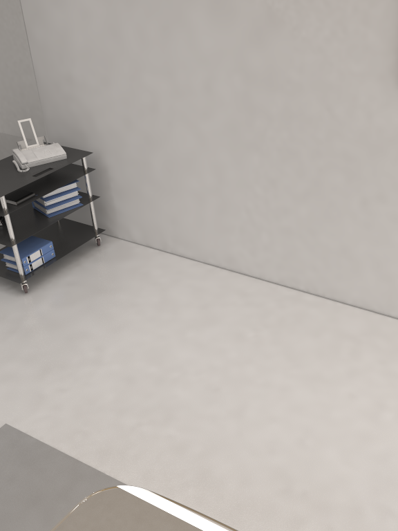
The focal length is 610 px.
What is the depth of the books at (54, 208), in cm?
508.5
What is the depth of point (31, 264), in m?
4.912
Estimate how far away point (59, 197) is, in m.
5.008
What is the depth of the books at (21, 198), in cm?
463.3
